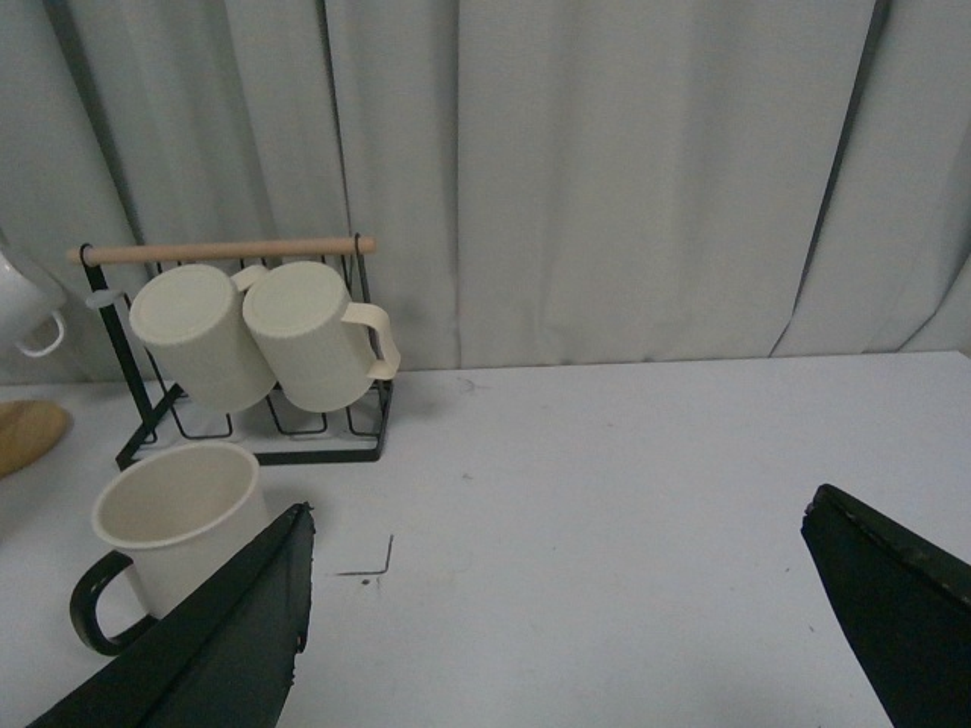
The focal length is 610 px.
The forward distance from the fingertips along the approach axis to the cup @ (x=305, y=322) is 30.7 cm.
Lining my fingers up with the cup @ (x=305, y=322) takes a sideways move of 13.6 cm to the left.
